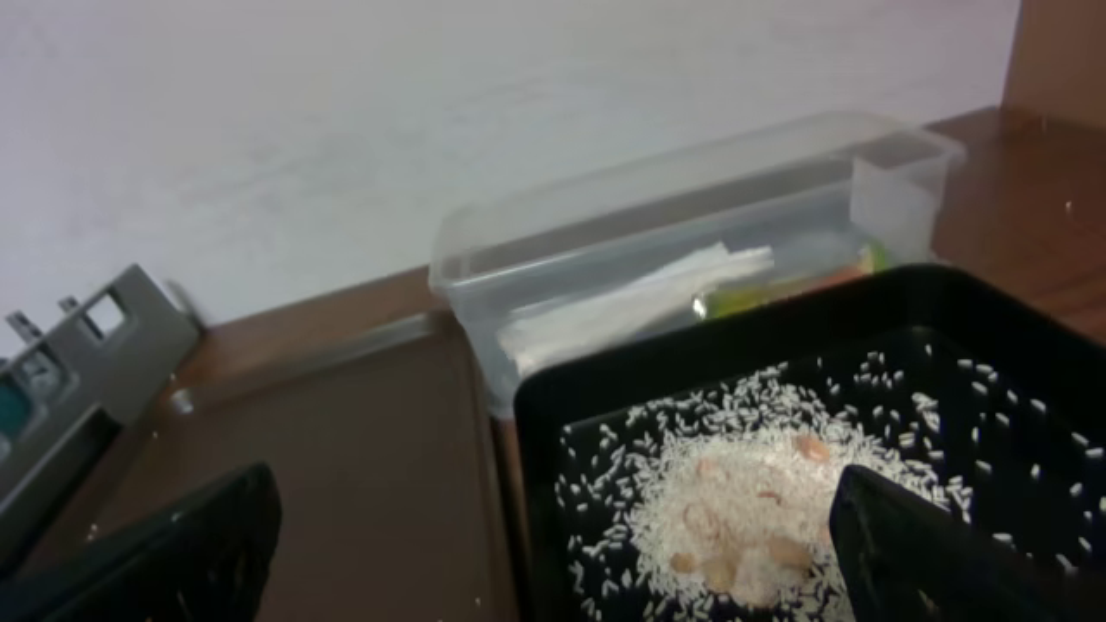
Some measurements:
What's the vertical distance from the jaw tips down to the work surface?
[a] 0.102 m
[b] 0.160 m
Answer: b
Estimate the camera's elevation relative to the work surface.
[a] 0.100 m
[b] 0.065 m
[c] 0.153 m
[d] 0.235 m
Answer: d
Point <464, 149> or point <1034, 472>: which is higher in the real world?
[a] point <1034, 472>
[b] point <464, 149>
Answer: b
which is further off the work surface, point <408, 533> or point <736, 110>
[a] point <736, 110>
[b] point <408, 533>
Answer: a
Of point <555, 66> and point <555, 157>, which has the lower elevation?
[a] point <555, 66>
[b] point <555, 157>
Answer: b
